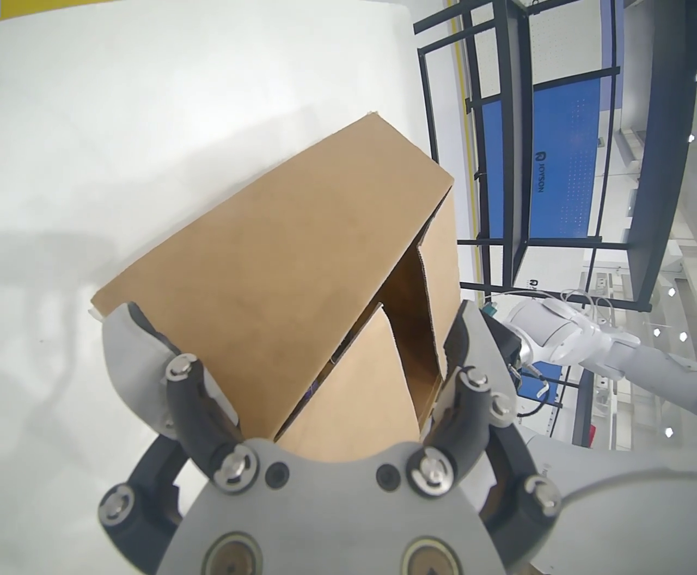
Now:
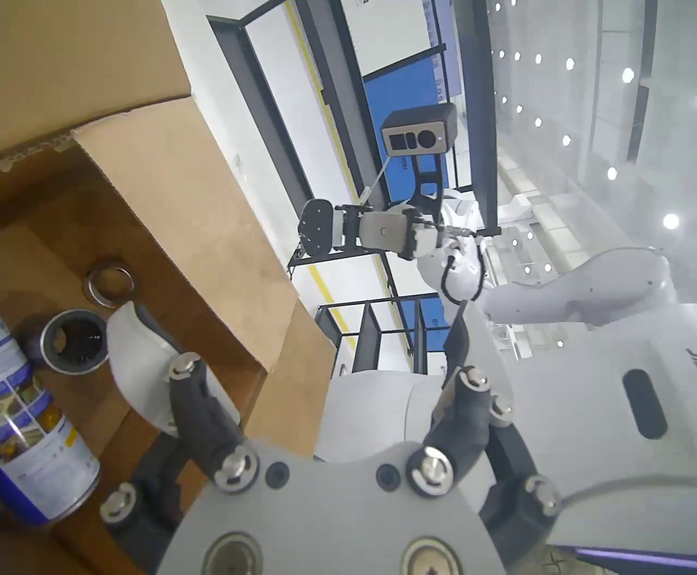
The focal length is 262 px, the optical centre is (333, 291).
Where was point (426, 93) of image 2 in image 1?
[585, 113]
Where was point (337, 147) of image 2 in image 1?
[467, 155]
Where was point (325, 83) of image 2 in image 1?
[504, 131]
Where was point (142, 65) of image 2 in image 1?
[449, 193]
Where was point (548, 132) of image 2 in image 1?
out of view
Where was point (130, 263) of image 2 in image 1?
hidden
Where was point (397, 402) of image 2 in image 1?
hidden
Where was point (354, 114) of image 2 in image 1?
[519, 153]
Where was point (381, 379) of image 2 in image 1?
hidden
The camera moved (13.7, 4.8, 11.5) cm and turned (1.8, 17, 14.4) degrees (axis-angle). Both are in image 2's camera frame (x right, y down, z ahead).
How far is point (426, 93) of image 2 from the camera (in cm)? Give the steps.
In image 1: (585, 113)
Lens distortion: too large to triangulate
Estimated depth ≈ 229.2 cm
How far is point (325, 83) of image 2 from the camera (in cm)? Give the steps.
In image 1: (504, 131)
Lens distortion: too large to triangulate
Estimated depth ≈ 60.6 cm
